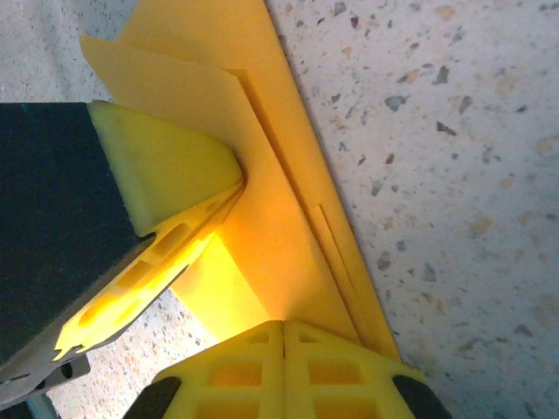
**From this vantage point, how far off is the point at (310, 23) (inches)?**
3.3 inches

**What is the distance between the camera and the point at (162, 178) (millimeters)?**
77 millimeters

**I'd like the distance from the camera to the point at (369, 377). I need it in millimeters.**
63 millimeters

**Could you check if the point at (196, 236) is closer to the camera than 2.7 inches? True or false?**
False

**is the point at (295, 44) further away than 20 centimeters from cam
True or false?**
False

